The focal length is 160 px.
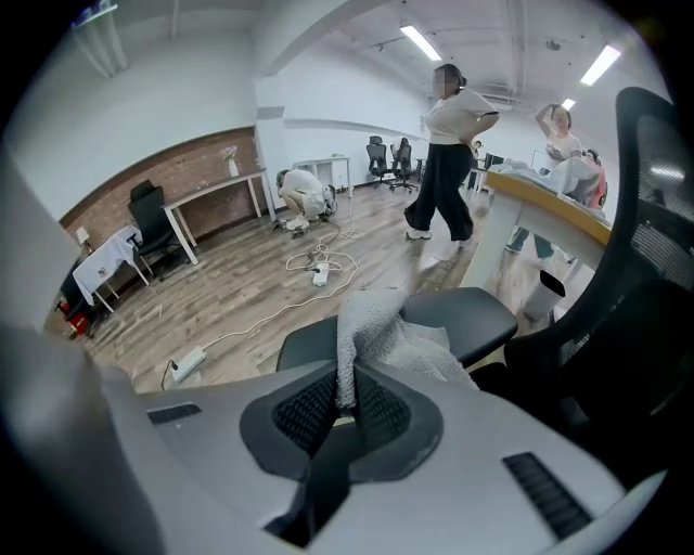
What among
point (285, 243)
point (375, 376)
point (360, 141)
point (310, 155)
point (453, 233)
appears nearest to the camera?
point (375, 376)

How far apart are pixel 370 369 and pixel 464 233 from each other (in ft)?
5.28

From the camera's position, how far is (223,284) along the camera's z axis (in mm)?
1194

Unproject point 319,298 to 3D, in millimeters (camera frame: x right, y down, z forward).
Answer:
(-186, 124, 1029)

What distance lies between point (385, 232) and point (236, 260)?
1.58 meters

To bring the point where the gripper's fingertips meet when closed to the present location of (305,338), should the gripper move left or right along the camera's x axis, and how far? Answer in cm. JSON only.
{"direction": "left", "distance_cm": 2.9}

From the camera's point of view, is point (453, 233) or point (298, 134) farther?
point (298, 134)

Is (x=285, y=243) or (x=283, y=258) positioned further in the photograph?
(x=285, y=243)

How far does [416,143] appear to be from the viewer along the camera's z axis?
393.5 centimetres

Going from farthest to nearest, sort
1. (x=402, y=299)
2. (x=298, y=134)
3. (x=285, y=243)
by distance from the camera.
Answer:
(x=298, y=134) → (x=285, y=243) → (x=402, y=299)

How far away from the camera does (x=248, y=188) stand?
211.6cm

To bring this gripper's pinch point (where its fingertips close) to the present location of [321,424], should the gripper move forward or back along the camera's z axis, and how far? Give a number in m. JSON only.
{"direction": "back", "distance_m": 0.026}

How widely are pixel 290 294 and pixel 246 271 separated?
58.3 cm

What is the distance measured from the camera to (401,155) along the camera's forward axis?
276.3 cm

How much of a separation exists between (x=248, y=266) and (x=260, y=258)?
0.14m

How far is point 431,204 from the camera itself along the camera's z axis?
130.5cm

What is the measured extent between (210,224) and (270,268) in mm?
1691

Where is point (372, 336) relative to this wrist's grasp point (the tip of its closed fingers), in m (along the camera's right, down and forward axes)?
(0.024, -0.013, 0.004)

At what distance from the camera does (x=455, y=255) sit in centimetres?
132.0

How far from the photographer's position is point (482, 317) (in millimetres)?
135

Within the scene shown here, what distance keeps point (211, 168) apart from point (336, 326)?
9.286ft

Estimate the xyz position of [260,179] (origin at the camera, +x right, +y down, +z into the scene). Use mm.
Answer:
(-1377, -1571, 2156)

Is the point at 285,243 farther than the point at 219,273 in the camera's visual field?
Yes

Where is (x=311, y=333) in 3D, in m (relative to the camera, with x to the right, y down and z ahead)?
(-0.031, 0.046, 0.133)

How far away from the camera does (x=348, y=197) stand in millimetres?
2920

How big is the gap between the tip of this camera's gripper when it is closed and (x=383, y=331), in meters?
0.04

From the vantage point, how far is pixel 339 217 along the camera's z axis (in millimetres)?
2129
